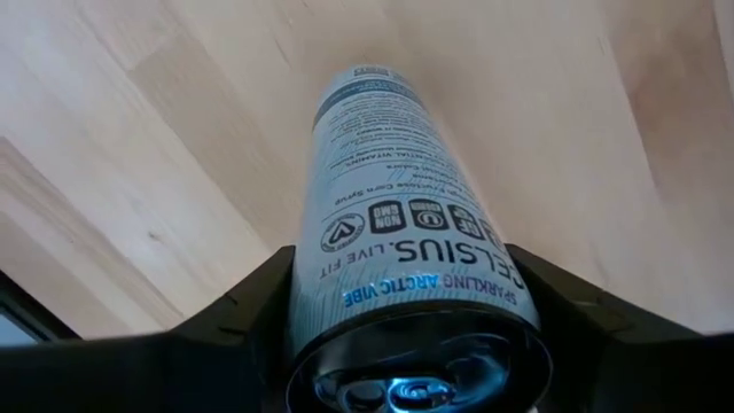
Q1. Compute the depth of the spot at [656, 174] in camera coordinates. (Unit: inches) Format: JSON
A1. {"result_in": 8.7}

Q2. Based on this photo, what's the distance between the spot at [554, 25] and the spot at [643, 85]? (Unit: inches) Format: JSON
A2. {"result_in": 2.4}

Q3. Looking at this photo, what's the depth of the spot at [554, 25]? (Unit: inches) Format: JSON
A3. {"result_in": 7.5}

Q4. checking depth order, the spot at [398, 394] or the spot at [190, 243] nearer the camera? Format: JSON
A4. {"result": "spot at [398, 394]"}

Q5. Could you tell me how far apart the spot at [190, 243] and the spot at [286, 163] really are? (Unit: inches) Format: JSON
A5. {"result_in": 3.7}

